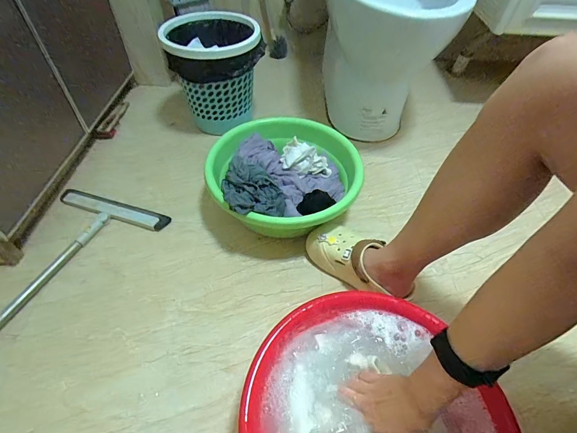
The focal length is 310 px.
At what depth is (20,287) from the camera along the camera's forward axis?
650mm

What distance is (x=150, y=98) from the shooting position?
3.844 feet

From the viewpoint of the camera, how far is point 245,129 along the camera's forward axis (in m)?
0.802

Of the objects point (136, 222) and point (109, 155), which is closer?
point (136, 222)

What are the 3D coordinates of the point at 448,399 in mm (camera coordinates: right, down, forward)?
(188, 216, 363)

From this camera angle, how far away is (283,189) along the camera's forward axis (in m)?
0.695

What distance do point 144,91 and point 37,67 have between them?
1.476 feet

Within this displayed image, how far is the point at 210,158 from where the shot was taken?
68.1 cm

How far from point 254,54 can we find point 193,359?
0.742 meters

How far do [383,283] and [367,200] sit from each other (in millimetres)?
274

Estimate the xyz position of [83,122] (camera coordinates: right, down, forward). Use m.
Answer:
(-0.563, -0.258, 0.852)

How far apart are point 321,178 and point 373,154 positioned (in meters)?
0.289

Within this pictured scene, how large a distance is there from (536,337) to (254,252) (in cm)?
53.4

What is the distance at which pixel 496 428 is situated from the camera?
1.397 ft

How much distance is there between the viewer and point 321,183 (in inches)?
28.86

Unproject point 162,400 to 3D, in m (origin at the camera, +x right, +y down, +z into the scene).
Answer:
(-0.217, 0.319, 0.525)

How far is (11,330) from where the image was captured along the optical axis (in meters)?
0.576

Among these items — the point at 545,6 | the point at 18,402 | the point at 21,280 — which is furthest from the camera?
the point at 545,6

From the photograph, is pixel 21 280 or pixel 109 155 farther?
pixel 109 155

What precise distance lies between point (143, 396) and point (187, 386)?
2.95 inches

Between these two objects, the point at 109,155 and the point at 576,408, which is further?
the point at 109,155

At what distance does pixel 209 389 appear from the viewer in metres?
0.540

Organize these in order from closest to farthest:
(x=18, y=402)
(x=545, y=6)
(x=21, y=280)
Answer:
(x=18, y=402) → (x=21, y=280) → (x=545, y=6)
